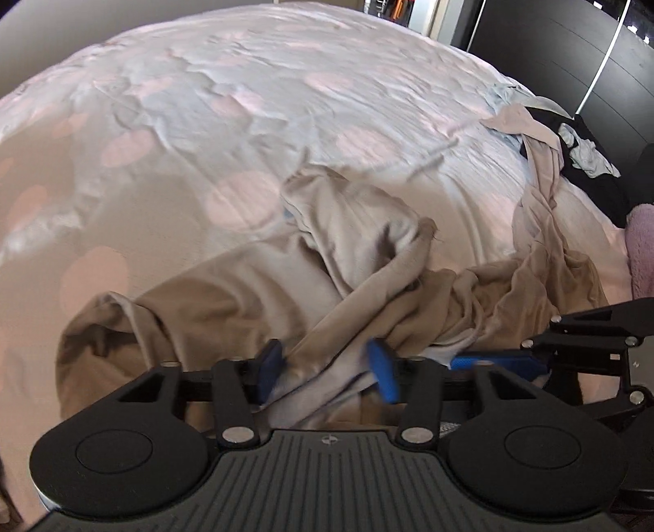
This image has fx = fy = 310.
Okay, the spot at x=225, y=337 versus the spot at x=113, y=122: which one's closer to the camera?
The spot at x=225, y=337
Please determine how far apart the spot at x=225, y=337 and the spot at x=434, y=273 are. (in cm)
13.8cm
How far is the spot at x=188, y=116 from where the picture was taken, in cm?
31.2cm
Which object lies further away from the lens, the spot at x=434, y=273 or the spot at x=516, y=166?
The spot at x=516, y=166
